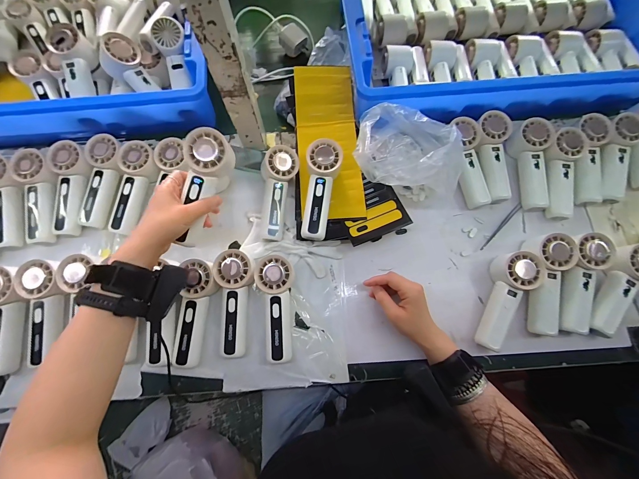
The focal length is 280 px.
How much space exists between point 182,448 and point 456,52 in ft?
4.330

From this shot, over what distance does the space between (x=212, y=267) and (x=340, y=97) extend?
0.387 meters

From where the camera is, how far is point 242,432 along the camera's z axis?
111.8 centimetres

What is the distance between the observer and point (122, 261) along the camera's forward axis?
0.318 m

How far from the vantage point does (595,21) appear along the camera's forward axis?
26.97 inches

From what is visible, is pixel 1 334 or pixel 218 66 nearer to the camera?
pixel 218 66

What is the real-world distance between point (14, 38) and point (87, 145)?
41.0cm

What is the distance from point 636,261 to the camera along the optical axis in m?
0.482

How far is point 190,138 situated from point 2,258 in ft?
1.379

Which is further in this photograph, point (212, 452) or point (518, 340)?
point (212, 452)

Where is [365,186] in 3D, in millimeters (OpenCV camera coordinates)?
(79, -91, 486)

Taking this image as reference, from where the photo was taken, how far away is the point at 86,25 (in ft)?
1.993

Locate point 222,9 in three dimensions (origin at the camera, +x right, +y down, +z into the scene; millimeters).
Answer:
(-104, -246, 300)

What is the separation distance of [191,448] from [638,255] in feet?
4.079

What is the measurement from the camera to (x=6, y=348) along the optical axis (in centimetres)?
41.9

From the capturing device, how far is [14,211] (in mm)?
469

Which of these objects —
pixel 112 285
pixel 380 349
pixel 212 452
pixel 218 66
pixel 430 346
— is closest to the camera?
pixel 112 285

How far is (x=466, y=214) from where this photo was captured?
20.07 inches

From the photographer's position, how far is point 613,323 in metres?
0.476

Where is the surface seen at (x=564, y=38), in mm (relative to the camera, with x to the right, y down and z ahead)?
(556, -456, 638)

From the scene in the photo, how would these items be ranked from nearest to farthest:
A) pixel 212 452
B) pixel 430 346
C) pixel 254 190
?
pixel 430 346 → pixel 254 190 → pixel 212 452

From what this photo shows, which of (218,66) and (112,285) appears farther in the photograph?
(218,66)

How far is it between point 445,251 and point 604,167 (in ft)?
1.180
